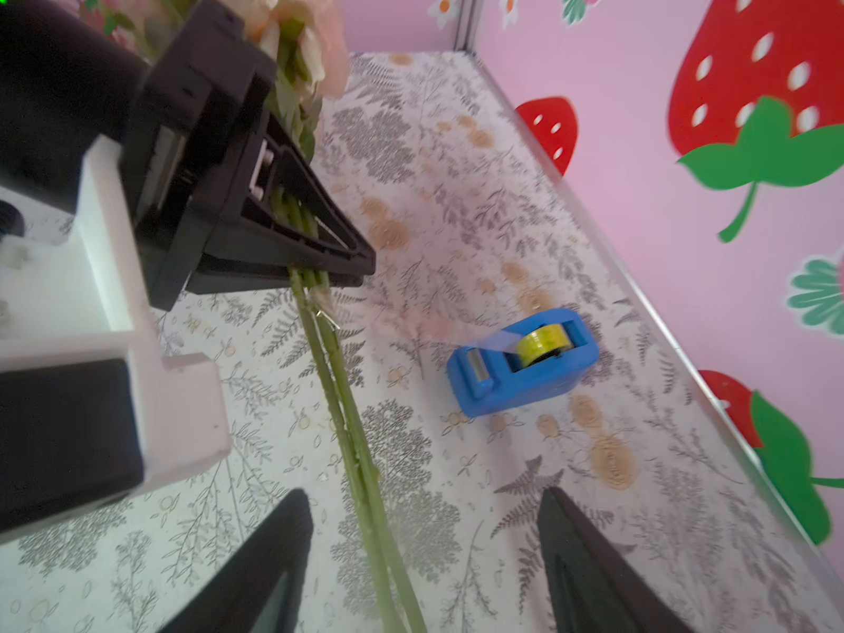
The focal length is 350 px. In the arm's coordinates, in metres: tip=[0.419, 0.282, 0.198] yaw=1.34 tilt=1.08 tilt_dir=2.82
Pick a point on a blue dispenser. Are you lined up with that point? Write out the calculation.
Blue dispenser: at (521, 361)
Going straight down, the gripper lands at: (378, 550)
Gap right in the picture ≈ 0.103 m
Gap up in the picture ≈ 0.122 m
Picture right, in the arm's axes = (cos(yaw), sin(yaw)) = (cos(1.34), sin(1.34)) = (0.229, 0.973)
Picture up, in the arm's axes = (-sin(yaw), cos(yaw)) = (-0.973, 0.229)
Move = gap right * picture right + gap up * picture up = 0.103 * (0.229, 0.973) + 0.122 * (-0.973, 0.229) = (-0.095, 0.128) m
Target = tip + move = (0.419, 0.282) + (-0.095, 0.128) = (0.324, 0.410) m
Length of the move = sqrt((-0.095)^2 + 0.128^2) = 0.159 m
Lined up (within 0.02 m)? 0.159 >= 0.02, so no
